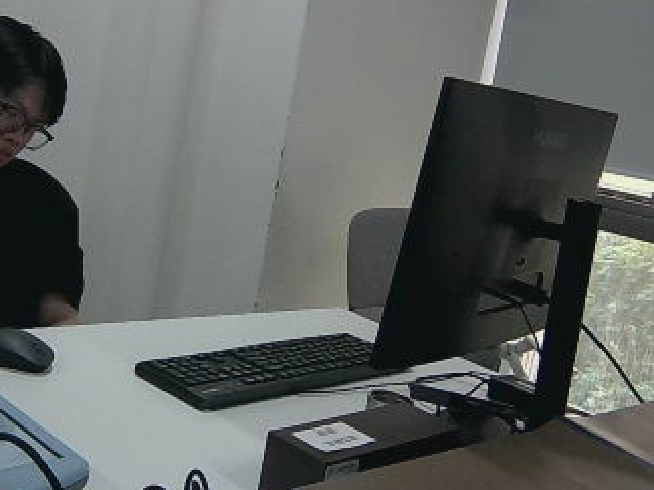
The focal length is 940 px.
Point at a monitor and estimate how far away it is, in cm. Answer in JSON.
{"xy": [503, 220], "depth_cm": 109.4}
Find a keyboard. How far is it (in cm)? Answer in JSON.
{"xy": [257, 372], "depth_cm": 127.0}
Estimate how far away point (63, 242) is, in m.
1.663
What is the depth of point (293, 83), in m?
2.350
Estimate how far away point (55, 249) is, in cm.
164.3
